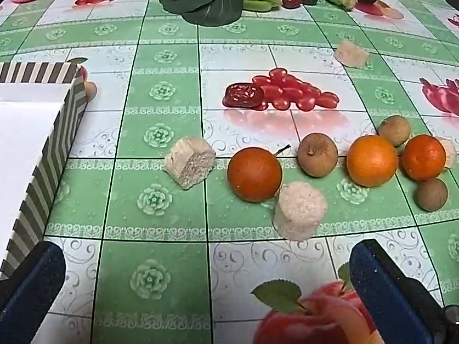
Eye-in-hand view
The small brown fruit at x=316, y=155 width, in cm?
=> About 2.5 centimetres
Kindly provide the distance between the small brown fruit at x=316, y=155 and the small orange at x=370, y=162. [cm]
=> About 3.5 centimetres
